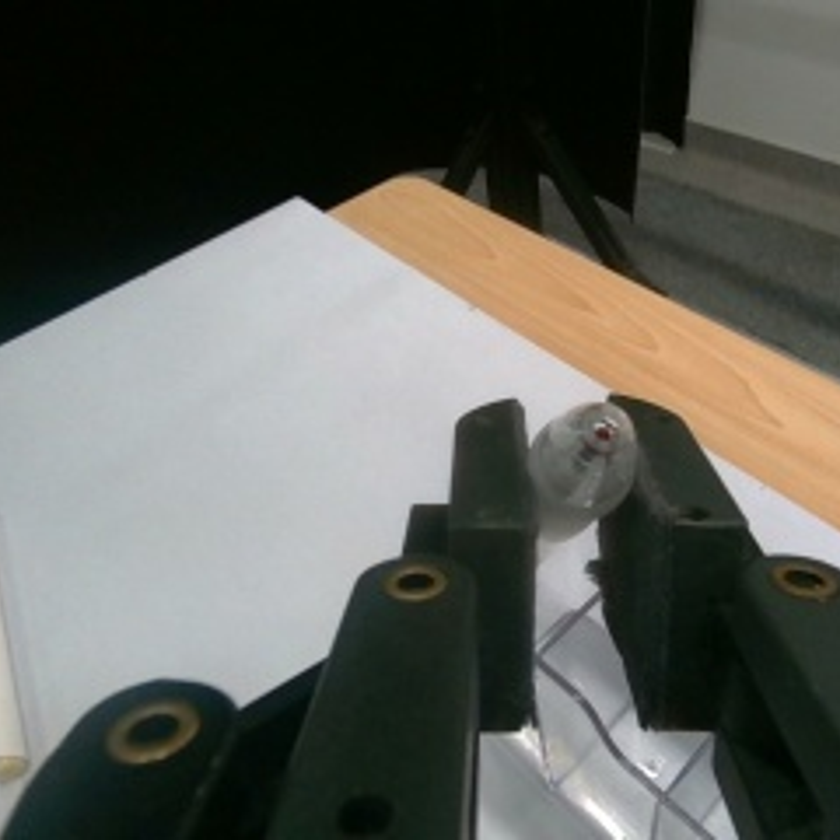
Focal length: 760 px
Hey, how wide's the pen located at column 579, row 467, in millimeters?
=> Maybe 12 millimeters.
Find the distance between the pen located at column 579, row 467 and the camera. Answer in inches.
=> It's roughly 3.4 inches from the lens.
